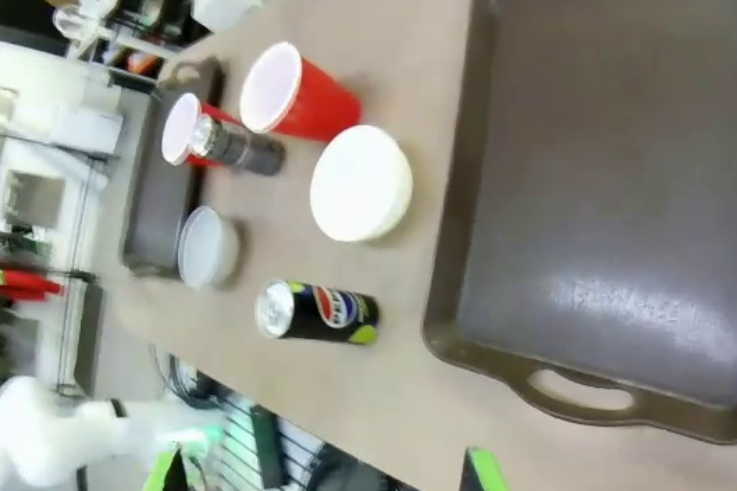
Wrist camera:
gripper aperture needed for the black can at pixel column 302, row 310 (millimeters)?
approximately 46 mm
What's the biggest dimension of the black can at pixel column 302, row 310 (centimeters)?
approximately 12.2 cm
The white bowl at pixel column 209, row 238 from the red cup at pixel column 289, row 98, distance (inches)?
approximately 11.0 in
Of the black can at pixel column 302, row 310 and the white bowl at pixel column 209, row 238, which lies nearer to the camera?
the black can
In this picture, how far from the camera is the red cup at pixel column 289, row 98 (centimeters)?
approximately 46.1 cm
